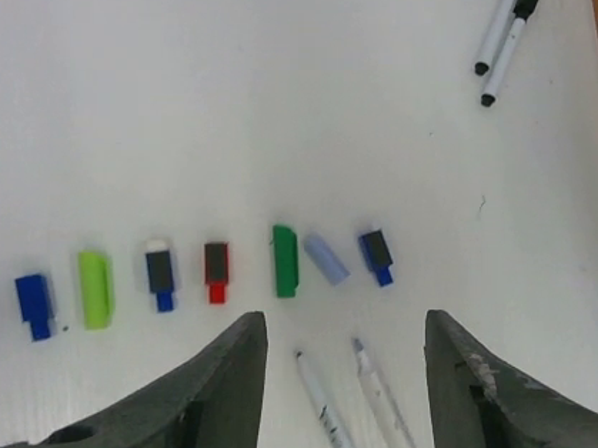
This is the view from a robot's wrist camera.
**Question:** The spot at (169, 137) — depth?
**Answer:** The photo places the spot at (169, 137) at a depth of 0.335 meters.

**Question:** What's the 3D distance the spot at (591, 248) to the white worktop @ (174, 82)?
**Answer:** distance from the spot at (591, 248) to the white worktop @ (174, 82) is roughly 0.290 meters

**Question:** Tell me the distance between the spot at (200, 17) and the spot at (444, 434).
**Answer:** The 3D distance between the spot at (200, 17) and the spot at (444, 434) comes to 0.310 meters.

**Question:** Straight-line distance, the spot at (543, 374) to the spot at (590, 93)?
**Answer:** Measured in 3D, the distance from the spot at (543, 374) to the spot at (590, 93) is 0.206 meters.

